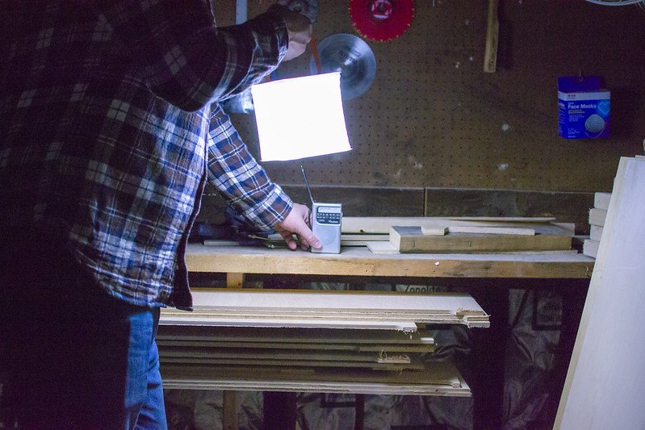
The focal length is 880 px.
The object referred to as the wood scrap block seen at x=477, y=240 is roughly 0.4 metres long.
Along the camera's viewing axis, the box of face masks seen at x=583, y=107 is 2.2 metres out.
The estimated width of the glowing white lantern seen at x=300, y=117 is 0.2 metres.
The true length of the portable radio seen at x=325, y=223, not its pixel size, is 0.2 metres.
